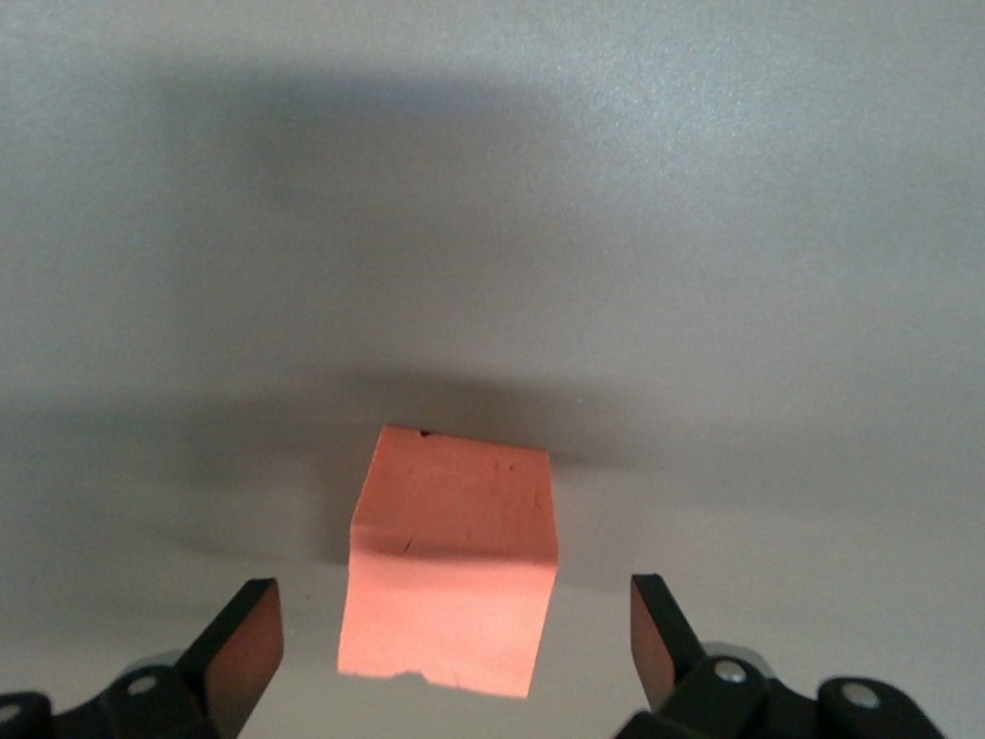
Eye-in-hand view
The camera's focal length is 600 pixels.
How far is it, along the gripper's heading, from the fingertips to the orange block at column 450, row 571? Around 1.2 cm.
